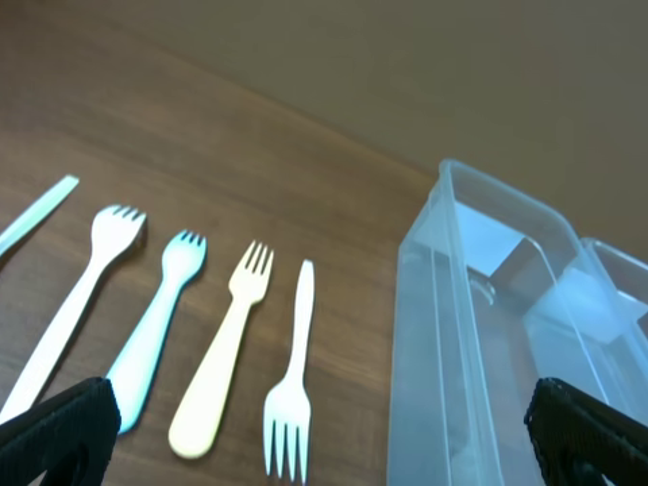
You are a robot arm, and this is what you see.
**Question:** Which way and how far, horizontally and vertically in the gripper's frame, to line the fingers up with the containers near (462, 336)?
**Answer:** right by 6.7cm, down by 6.2cm

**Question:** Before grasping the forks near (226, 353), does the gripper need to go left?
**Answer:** yep

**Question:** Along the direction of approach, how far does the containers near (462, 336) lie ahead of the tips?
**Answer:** 10.1cm

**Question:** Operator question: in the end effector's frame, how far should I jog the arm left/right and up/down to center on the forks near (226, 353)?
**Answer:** left by 6.0cm, down by 10.1cm

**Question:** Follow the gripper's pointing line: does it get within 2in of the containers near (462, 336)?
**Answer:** nope

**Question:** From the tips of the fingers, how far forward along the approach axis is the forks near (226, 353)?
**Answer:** 13.4cm

